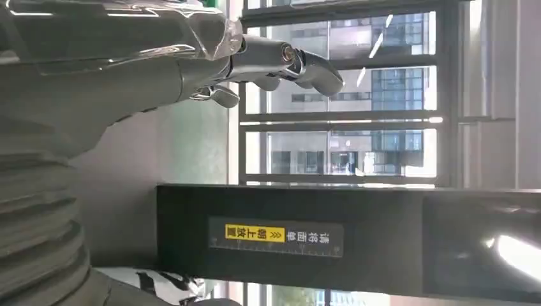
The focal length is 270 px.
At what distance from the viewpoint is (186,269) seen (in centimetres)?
41.9
